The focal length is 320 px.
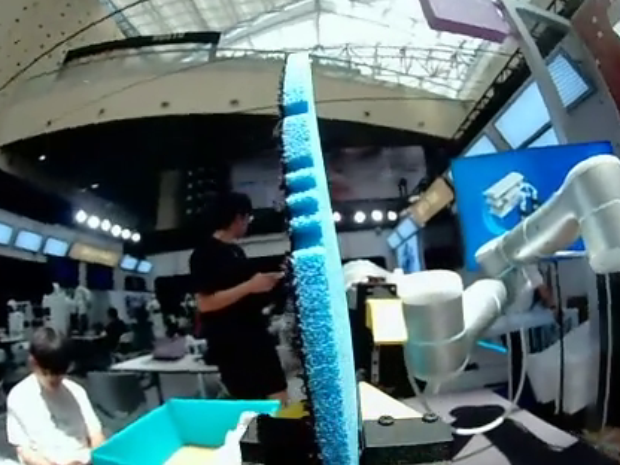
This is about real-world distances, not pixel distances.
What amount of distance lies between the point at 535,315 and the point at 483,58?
13.983 feet

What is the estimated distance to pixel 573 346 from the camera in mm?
1444

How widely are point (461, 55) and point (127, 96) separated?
6.48 metres

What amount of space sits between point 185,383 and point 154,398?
629 millimetres

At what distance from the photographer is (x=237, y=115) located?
19.532ft

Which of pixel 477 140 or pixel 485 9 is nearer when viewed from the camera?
pixel 485 9

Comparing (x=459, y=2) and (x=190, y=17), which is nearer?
(x=459, y=2)

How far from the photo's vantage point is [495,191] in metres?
1.48

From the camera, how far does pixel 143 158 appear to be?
5.86 meters

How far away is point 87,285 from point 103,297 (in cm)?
42.4

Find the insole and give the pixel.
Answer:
[319,331]

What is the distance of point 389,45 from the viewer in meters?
4.71

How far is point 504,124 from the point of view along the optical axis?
3.17 meters

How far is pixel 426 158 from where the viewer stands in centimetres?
616.0

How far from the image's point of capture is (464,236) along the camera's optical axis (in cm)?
154.1

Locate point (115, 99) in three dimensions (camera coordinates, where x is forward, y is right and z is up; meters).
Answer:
(5.400, -4.237, 2.915)

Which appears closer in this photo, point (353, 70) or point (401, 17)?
point (401, 17)

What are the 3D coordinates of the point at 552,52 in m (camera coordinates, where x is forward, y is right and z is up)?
(1.977, 2.187, 1.824)
